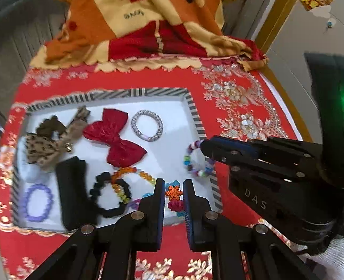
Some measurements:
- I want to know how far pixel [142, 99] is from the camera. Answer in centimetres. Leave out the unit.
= 30.4
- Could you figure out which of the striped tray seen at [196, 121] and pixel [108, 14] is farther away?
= pixel [108, 14]
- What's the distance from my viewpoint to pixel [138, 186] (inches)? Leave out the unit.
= 9.3
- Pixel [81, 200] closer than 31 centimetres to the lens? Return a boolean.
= true
